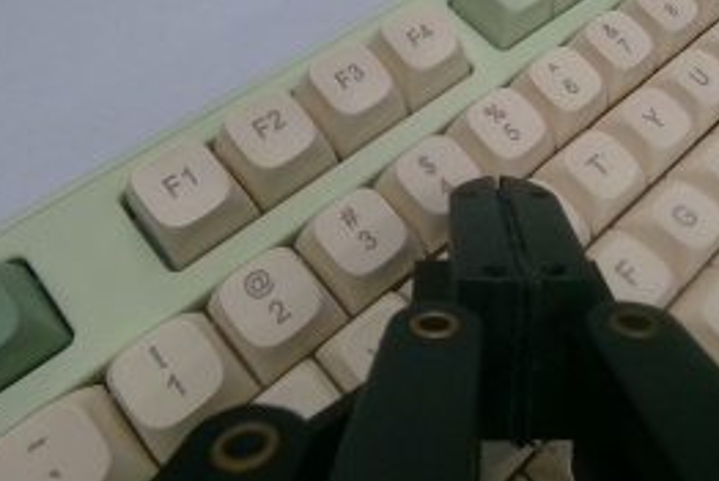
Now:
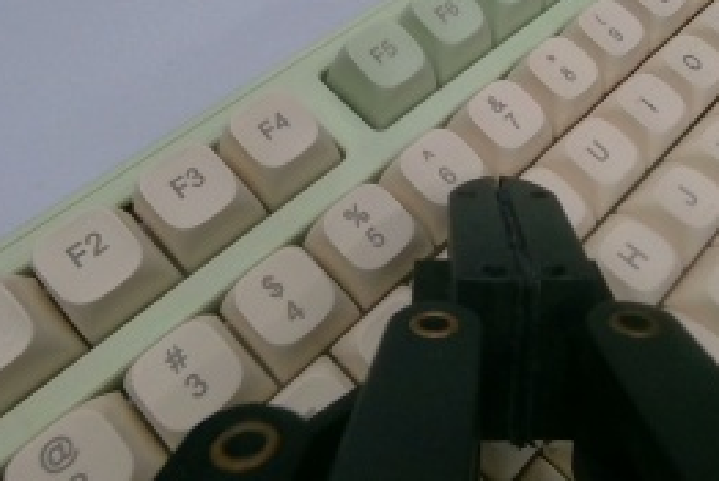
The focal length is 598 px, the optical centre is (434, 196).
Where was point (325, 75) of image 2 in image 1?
[452, 1]
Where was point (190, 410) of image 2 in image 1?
[365, 259]
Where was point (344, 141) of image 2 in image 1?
[472, 57]
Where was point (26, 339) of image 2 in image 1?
[223, 192]
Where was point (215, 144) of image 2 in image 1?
[369, 47]
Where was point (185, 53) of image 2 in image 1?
out of view
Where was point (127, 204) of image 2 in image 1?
[295, 93]
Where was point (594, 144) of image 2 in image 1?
[696, 70]
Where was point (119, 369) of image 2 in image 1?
[293, 229]
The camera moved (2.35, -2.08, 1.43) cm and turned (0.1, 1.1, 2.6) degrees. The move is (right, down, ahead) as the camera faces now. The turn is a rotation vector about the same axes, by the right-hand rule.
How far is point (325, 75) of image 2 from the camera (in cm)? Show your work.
Match in image 1: (452, 1)
Lens distortion: small
Without the rotation = (452, 1) rotated by (-0.1, -1.1, -2.6) degrees = (432, 2)
Parallax in x = 432 - 325 = 107 px
Pixels from centre = 432 - 434 = -2 px
Depth = (focal length * move right - pixels from centre * move ahead) / parallax = (598 * 2.35 - (-2) * 1.43) / 107 = (1405.3 - (-2.86)) / 107 = 1408.16 / 107 = 13.2 cm
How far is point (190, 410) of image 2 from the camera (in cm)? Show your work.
Match in image 1: (365, 259)
Lens distortion: small
Without the rotation = (365, 259) rotated by (-0.1, -1.1, -2.6) degrees = (356, 264)
Parallax in x = 356 - 190 = 166 px
Pixels from centre = 356 - 434 = -78 px
Depth = (focal length * move right - pixels from centre * move ahead) / parallax = (598 * 2.35 - (-78) * 1.43) / 166 = (1405.3 - (-111.54)) / 166 = 1516.84 / 166 = 9.1 cm
